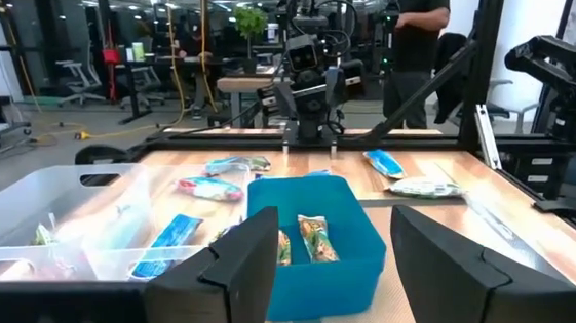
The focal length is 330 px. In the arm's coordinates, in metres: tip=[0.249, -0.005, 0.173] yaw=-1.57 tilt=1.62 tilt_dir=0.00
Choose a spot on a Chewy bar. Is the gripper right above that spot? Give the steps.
Chewy bar: at (312, 226)
Where the gripper would land: below the image
Offset right in the image ~ -0.007 m
Offset up in the image ~ 0.272 m
Image right, in the arm's axes = (cos(yaw), sin(yaw)) = (cos(-1.57), sin(-1.57)) = (0.001, -1.000)
Image up, in the arm's axes = (-sin(yaw), cos(yaw)) = (1.000, 0.001)
Move = offset right * image right + offset up * image up = -0.007 * (0.001, -1.000) + 0.272 * (1.000, 0.001) = (0.272, 0.007) m
New position = tip + move = (0.249, -0.005) + (0.272, 0.007) = (0.521, 0.002) m
Distance to move = sqrt(0.272**2 + 0.007**2) = 0.272 m
Lined up (within 0.02 m)? 0.272 >= 0.02, so no
